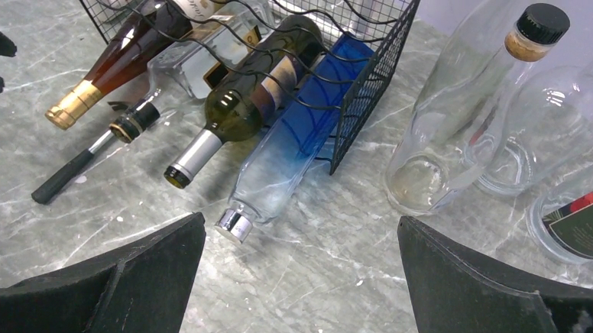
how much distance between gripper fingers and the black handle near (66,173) approx 38.9 cm
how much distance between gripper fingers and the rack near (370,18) approx 39.0 cm
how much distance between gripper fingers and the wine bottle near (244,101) approx 27.3 cm
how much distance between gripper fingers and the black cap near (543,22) approx 19.9 cm
